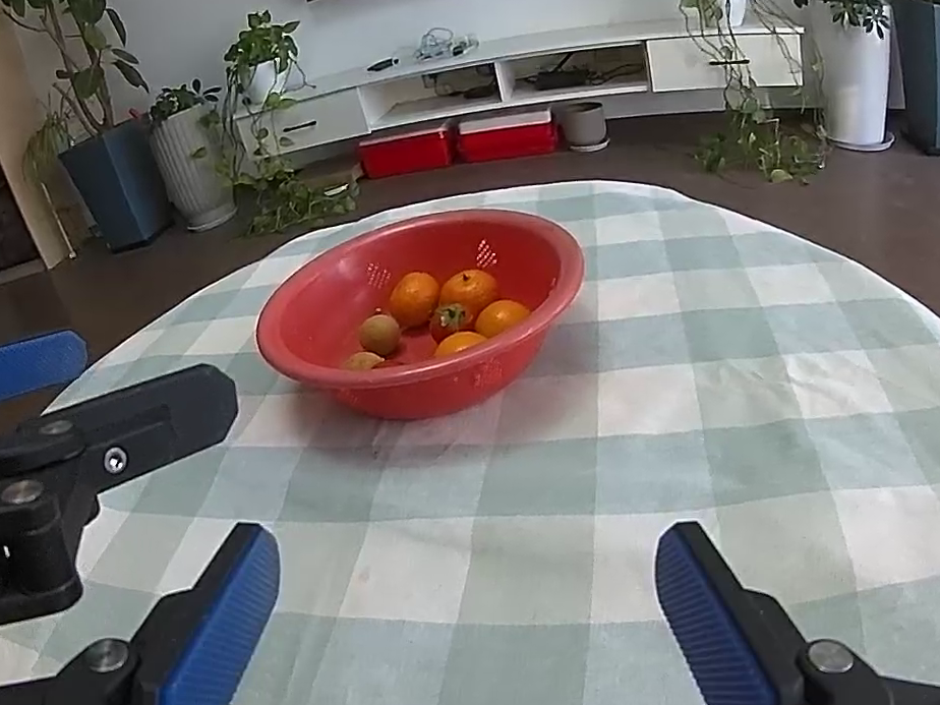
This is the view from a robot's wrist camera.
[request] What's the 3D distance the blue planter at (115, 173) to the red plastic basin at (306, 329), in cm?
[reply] 242.2
